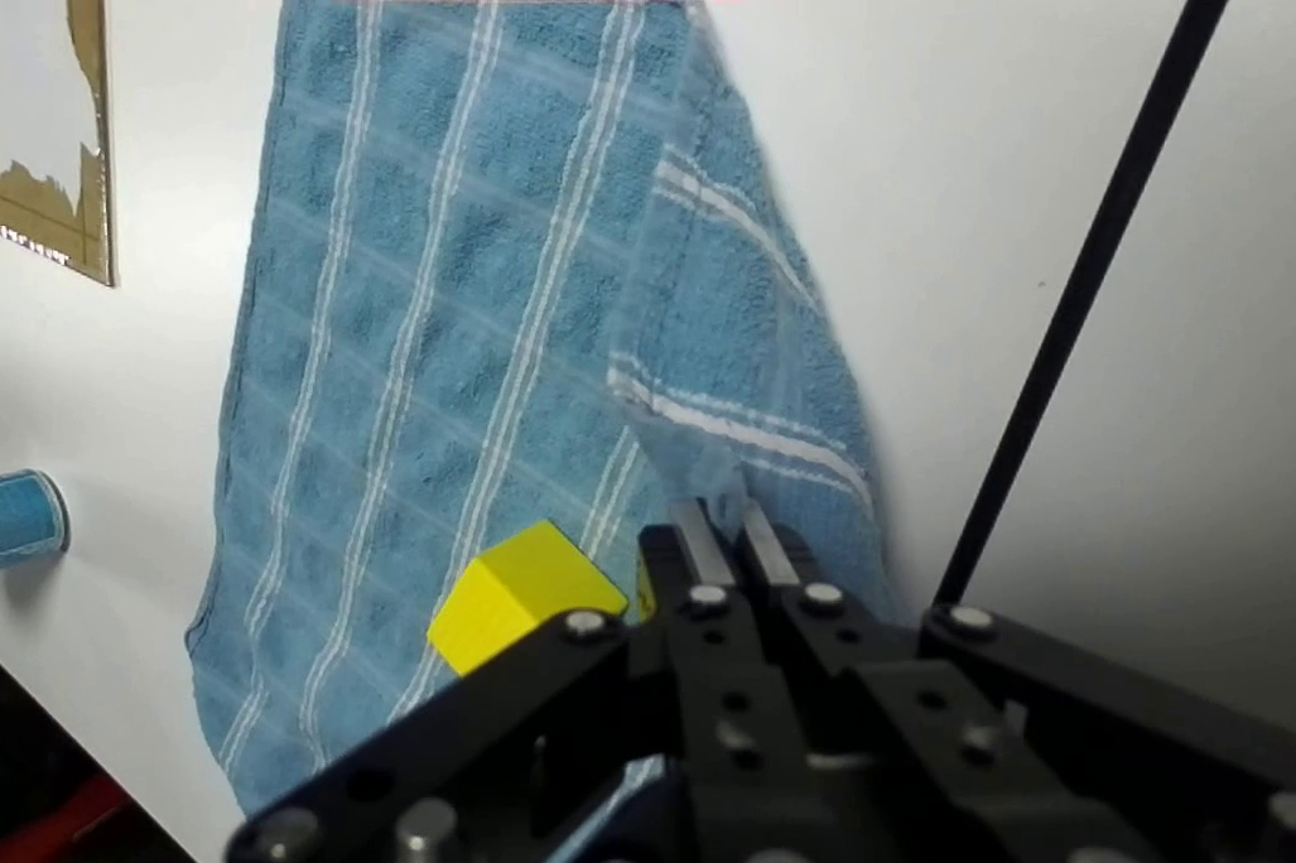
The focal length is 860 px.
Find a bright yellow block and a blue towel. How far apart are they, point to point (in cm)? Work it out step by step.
Bright yellow block: pixel (528, 578), depth: about 32.2 cm
Blue towel: pixel (534, 345), depth: about 34.0 cm
Difference across the image: about 8.9 cm
Depth difference = 34.0 - 32.2 = 1.8 cm
Straight-line distance = sqrt(difference across the image^2 + depth difference^2) = sqrt(8.9^2 + 1.8^2) = 9.1 cm
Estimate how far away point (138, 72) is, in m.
0.45
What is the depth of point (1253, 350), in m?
0.21
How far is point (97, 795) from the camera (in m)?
1.03
